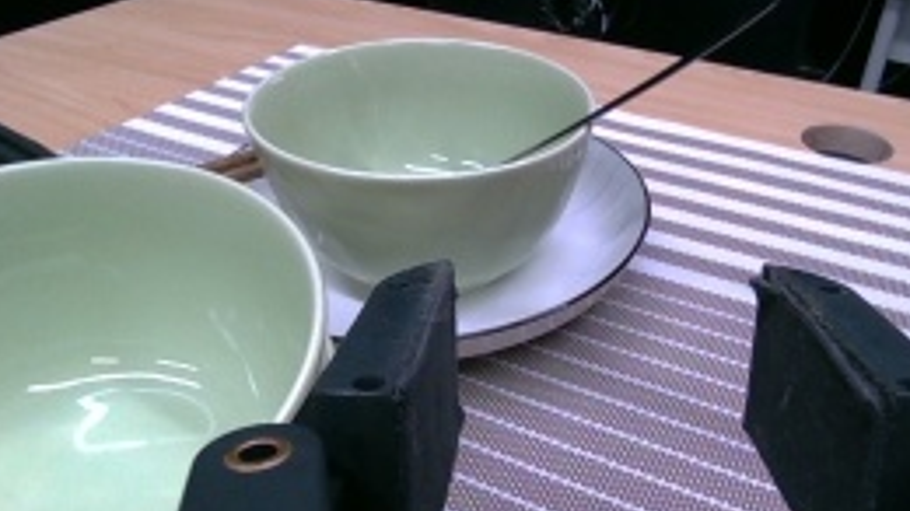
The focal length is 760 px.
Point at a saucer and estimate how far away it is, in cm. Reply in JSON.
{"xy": [603, 208], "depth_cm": 32.2}
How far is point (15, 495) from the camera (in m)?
0.179
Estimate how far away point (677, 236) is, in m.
0.338
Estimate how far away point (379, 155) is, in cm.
32.0
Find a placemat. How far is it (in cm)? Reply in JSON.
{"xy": [614, 505], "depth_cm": 22.1}
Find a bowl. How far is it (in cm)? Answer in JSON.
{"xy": [390, 124], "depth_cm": 32.1}
